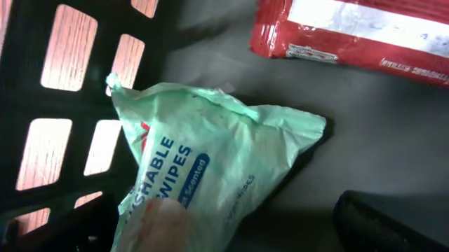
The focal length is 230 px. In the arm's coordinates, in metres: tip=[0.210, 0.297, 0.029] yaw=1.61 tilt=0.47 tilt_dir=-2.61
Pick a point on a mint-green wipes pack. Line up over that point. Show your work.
Mint-green wipes pack: pixel (210, 168)
Where the gripper would land: (224, 206)
Offset right in the picture: about 0.001 m
Offset up in the picture: about 0.022 m
Picture right, in the arm's axes = (cos(yaw), sin(yaw)) = (cos(1.61), sin(1.61)) = (-0.039, 0.999)
Picture up, in the arm's axes = (-sin(yaw), cos(yaw)) = (-0.999, -0.039)
Move = offset right * picture right + offset up * picture up = 0.001 * (-0.039, 0.999) + 0.022 * (-0.999, -0.039) = (-0.022, 0.000) m
Goal = tip + move = (0.210, 0.297) + (-0.022, 0.000) = (0.188, 0.297) m
Length of the move = sqrt((-0.022)^2 + 0.000^2) = 0.022 m
Lined up before the move (within 0.02 m)? 0.022 >= 0.02, so no
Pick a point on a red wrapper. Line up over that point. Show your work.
Red wrapper: pixel (351, 31)
Where the gripper would land: (224, 206)
Offset right in the picture: about 0.045 m
Offset up in the picture: about 0.067 m
Picture right, in the arm's axes = (cos(yaw), sin(yaw)) = (cos(1.61), sin(1.61)) = (-0.039, 0.999)
Picture up, in the arm's axes = (-sin(yaw), cos(yaw)) = (-0.999, -0.039)
Move = offset right * picture right + offset up * picture up = 0.045 * (-0.039, 0.999) + 0.067 * (-0.999, -0.039) = (-0.069, 0.042) m
Goal = tip + move = (0.210, 0.297) + (-0.069, 0.042) = (0.141, 0.339) m
Length of the move = sqrt((-0.069)^2 + 0.042^2) = 0.081 m
Lined up before the move (within 0.02 m)? 0.081 >= 0.02, so no
